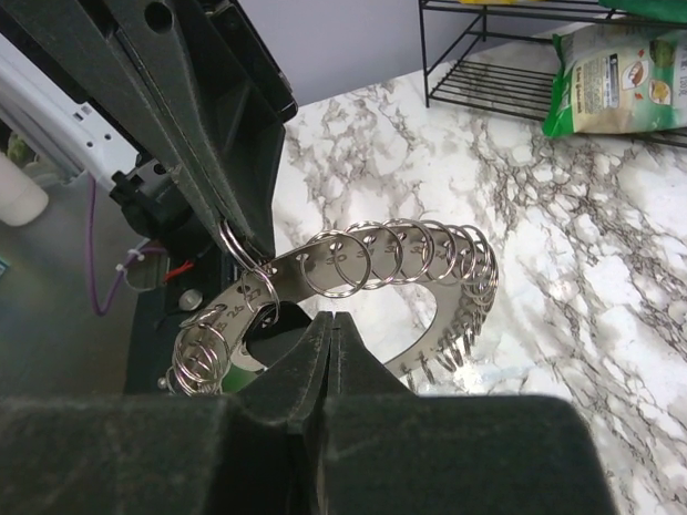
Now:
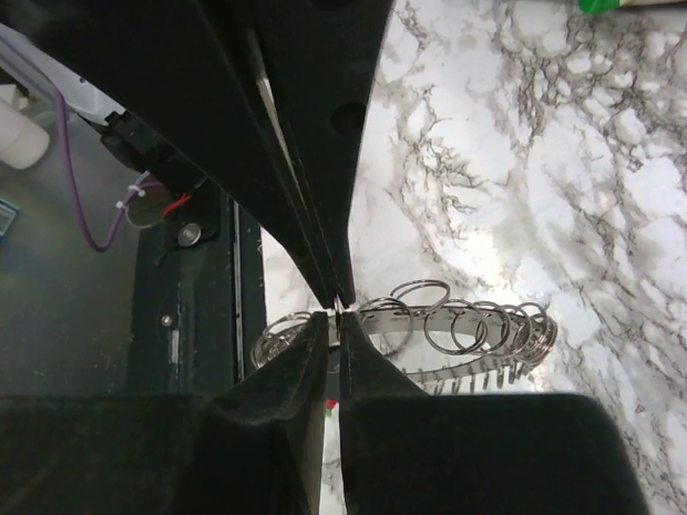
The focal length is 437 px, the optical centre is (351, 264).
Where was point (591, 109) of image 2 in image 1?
[554, 211]
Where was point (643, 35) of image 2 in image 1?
[592, 156]
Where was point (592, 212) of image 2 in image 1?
[559, 298]
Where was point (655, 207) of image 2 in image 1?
[610, 297]
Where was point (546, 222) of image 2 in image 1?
[521, 305]
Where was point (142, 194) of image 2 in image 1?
[141, 258]
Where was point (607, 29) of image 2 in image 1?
[564, 148]
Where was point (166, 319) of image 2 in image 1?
[162, 381]
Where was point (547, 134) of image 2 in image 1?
[520, 230]
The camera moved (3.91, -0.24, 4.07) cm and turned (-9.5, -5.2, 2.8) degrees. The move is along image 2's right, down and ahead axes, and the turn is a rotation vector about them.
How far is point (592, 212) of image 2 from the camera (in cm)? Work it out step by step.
Match in image 1: (559, 298)
Lens distortion: small
With the camera's turn undone = (559, 298) rotated by (9.5, 5.2, -2.8) degrees = (610, 213)
Disparity in x = 610 - 592 = 18 px
Pixels from centre = 610 - 351 = 259 px
Depth = (focal length * move right - pixels from centre * move ahead) / disparity = (437 * 3.91 - 259 * 4.07) / 18 = (1708.67 - 1054.13) / 18 = 654.54 / 18 = 36.4 cm
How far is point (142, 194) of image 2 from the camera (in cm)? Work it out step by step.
Match in image 1: (141, 258)
Lens distortion: small
With the camera's turn undone = (141, 258) rotated by (9.5, 5.2, -2.8) degrees = (184, 195)
Disparity in x = 184 - 142 = 42 px
Pixels from centre = 184 - 351 = -167 px
Depth = (focal length * move right - pixels from centre * move ahead) / disparity = (437 * 3.91 - (-167) * 4.07) / 42 = (1708.67 - (-679.69)) / 42 = 2388.36 / 42 = 56.9 cm
